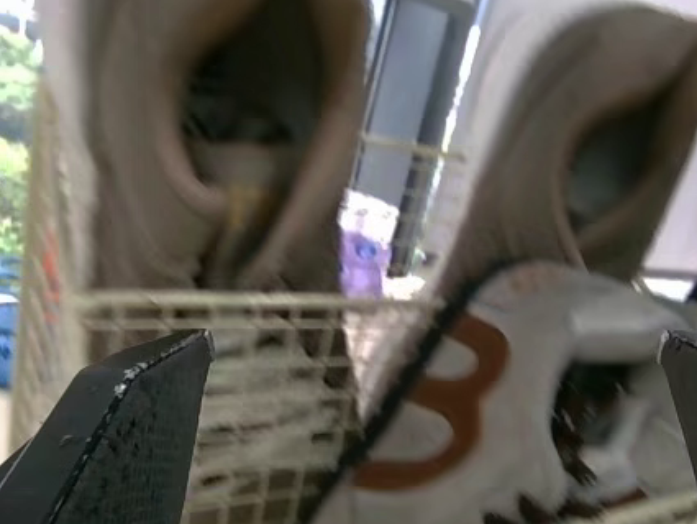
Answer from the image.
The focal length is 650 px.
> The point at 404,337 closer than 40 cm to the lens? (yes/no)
yes
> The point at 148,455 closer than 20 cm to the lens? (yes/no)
yes
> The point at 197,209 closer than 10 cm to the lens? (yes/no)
no
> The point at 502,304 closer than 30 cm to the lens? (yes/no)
yes
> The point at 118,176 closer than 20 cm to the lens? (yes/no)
yes
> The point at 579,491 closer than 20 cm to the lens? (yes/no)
yes
